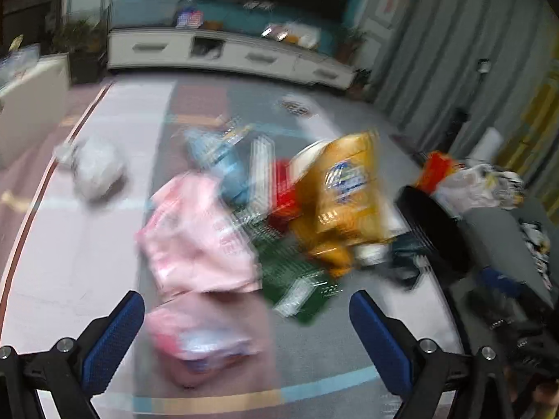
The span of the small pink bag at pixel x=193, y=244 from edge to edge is 0.09m.
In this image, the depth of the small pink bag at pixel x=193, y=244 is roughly 0.21m.
